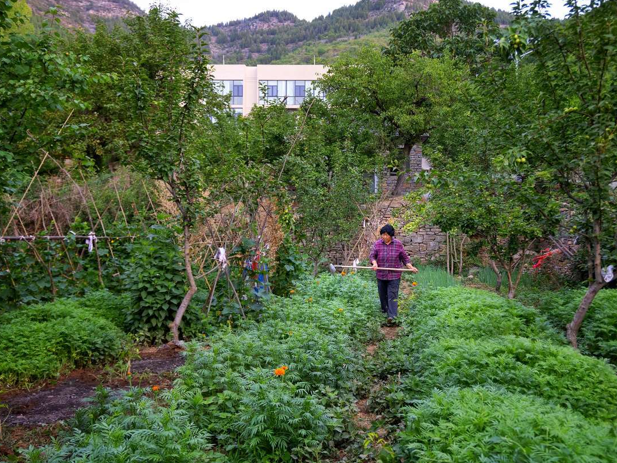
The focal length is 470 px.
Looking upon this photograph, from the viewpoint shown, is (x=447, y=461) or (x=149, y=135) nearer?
(x=447, y=461)

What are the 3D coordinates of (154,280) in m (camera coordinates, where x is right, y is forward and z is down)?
(-2.09, 6.69, 0.67)

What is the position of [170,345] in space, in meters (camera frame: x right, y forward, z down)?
(-1.83, 6.48, 1.52)

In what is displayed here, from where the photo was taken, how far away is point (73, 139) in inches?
257

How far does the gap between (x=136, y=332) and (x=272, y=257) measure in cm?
279

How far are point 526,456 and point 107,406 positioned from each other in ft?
9.34

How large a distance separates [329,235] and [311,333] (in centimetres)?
794

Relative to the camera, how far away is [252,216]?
26.3ft

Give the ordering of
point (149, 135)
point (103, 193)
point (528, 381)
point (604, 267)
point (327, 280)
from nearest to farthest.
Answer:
point (528, 381), point (604, 267), point (149, 135), point (327, 280), point (103, 193)

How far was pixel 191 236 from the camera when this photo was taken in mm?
8769

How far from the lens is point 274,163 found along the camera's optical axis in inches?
380

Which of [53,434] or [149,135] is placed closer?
[53,434]

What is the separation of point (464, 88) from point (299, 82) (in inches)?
2061

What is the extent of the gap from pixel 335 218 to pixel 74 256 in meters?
6.39

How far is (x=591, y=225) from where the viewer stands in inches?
202

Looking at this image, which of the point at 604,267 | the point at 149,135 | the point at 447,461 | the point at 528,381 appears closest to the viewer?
the point at 447,461

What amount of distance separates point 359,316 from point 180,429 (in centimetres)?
366

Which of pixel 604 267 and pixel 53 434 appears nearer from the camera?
pixel 53 434

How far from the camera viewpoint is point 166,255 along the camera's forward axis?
23.0ft

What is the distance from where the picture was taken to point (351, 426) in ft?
12.3

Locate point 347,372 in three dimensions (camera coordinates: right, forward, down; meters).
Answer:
(0.39, 4.61, 1.38)

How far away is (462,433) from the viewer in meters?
2.75

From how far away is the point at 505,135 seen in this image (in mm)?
5524
